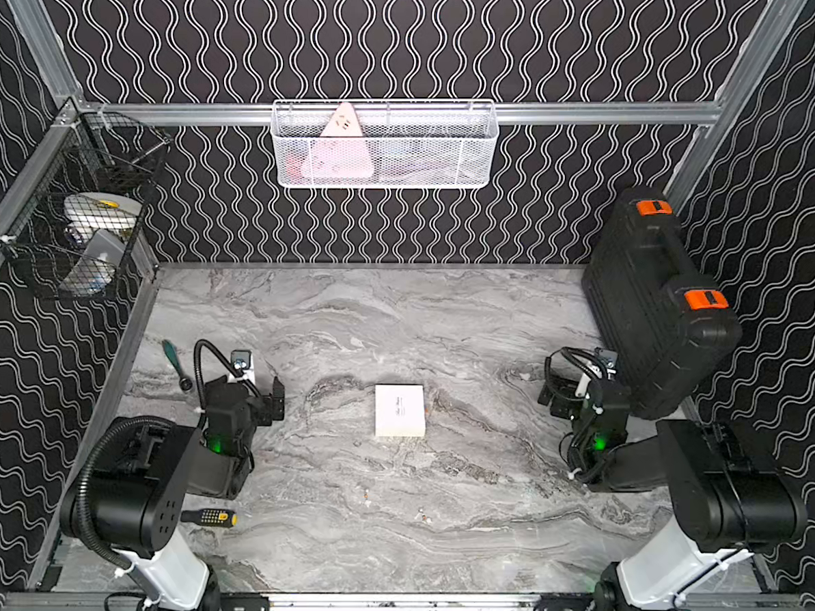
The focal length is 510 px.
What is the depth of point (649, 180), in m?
1.083
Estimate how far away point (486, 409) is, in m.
0.994
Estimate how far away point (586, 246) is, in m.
1.234
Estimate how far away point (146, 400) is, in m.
1.008
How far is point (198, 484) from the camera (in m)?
0.618
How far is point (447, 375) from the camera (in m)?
1.043
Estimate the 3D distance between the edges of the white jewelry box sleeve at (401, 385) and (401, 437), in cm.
9.8
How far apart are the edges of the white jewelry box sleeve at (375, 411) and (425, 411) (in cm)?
9.3
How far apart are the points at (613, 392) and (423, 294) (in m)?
0.509
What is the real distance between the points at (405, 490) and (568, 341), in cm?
49.0
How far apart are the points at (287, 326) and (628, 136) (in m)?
0.796
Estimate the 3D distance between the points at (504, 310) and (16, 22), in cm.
103.5
